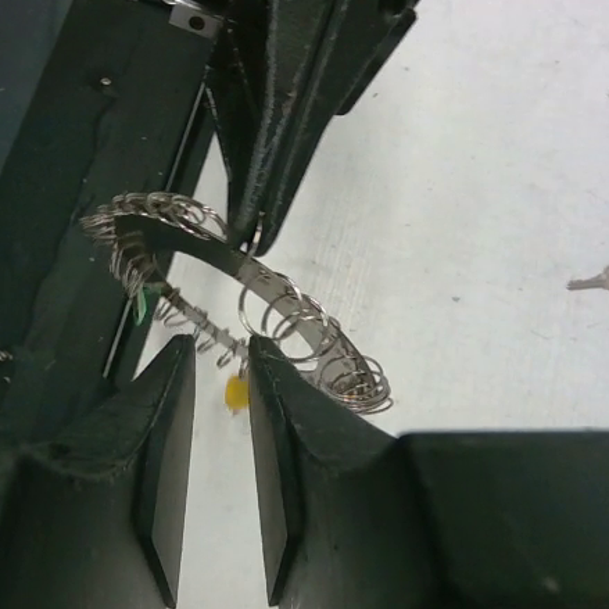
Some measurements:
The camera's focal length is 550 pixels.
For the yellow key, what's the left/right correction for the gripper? right 0.9 cm
